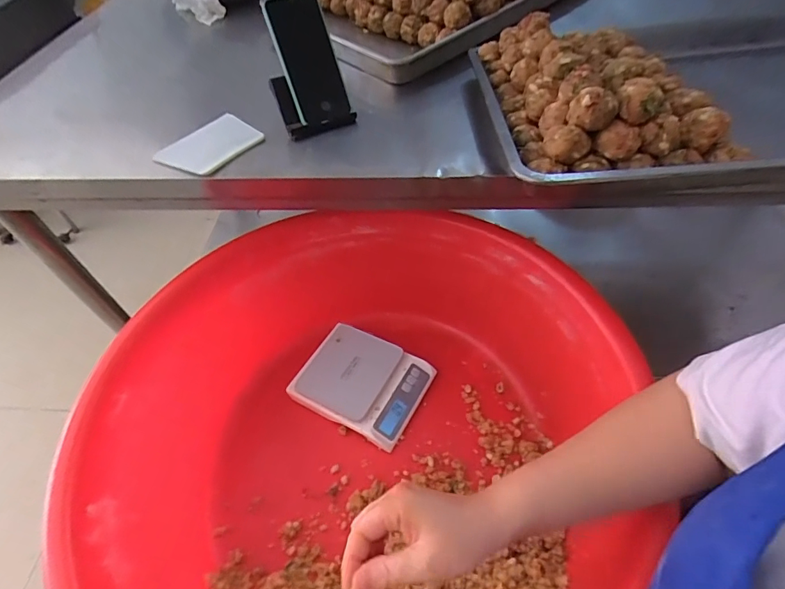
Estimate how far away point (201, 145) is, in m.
0.59
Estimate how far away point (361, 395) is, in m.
0.68
